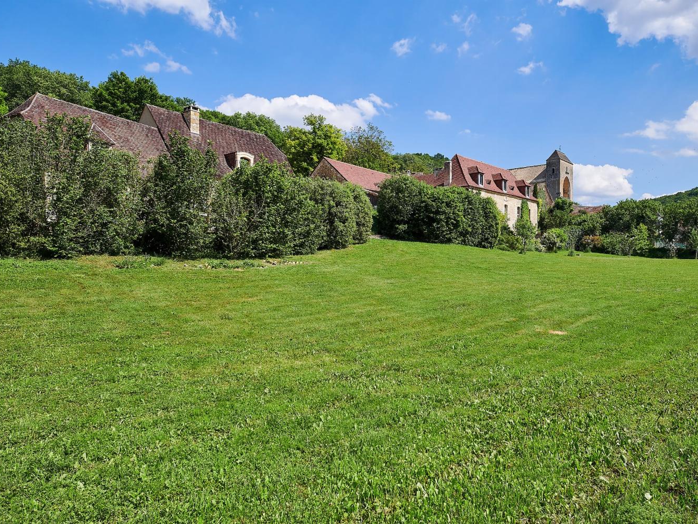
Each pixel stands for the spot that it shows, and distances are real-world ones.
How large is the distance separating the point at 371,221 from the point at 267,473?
1975 centimetres

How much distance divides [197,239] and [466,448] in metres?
12.8

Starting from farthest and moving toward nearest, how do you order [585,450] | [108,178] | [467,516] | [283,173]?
[283,173], [108,178], [585,450], [467,516]

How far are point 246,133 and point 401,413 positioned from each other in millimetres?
27825

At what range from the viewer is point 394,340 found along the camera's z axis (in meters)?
7.12

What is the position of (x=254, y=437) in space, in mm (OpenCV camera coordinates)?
(-937, 1743, 3847)

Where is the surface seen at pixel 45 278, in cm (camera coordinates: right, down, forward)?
(-756, 41, 967)

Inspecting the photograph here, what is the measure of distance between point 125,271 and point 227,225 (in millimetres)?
4567

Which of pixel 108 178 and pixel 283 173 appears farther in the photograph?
pixel 283 173

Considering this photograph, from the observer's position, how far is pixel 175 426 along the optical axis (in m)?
4.04

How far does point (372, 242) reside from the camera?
22.7 m

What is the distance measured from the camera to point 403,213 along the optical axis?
26273mm

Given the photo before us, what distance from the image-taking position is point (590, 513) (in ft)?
9.07

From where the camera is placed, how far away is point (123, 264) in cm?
1178

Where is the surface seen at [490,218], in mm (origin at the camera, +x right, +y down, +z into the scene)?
(10616, -3277, 28669)

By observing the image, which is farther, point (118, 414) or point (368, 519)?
point (118, 414)

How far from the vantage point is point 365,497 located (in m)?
3.04

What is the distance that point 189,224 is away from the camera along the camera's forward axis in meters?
14.1

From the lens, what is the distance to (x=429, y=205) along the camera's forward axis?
2622 cm

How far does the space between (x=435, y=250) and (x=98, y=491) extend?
20.6 m

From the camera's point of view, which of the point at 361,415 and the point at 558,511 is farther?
the point at 361,415

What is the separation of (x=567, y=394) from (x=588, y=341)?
2760 millimetres

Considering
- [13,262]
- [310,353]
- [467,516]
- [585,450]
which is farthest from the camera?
[13,262]
